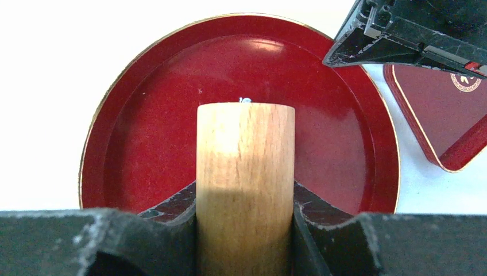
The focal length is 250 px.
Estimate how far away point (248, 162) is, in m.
0.076
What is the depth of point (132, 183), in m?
0.217
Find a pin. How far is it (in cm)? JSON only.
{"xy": [245, 161], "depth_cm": 7.6}
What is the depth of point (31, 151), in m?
0.201
